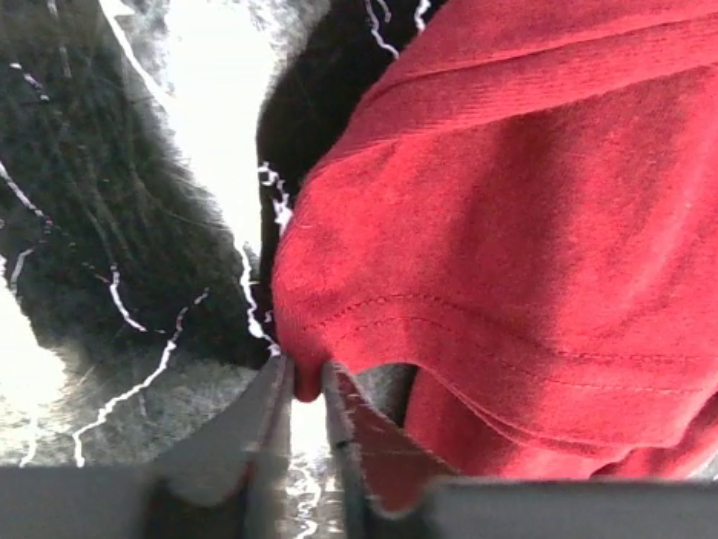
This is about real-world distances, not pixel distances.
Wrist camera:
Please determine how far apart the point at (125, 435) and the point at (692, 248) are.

0.137m

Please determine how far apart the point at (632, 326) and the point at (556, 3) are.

0.069m

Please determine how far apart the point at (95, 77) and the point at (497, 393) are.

0.107m

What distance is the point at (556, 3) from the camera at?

0.111m

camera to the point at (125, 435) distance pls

0.139m

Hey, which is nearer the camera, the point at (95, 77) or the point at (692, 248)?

The point at (95, 77)

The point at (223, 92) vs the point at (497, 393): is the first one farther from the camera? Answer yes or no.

No

